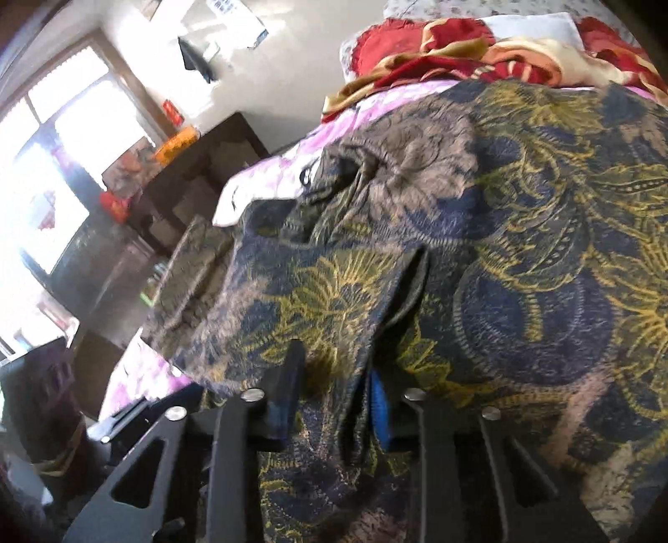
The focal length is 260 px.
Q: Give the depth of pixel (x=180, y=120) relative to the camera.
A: 152.8 cm
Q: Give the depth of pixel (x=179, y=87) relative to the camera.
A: 124.7 cm
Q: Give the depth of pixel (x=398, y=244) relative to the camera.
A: 13.1 cm
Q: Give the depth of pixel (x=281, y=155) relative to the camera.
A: 31.2 cm
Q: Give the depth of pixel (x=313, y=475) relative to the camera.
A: 8.9 cm
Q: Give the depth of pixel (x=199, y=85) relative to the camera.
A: 120.6 cm
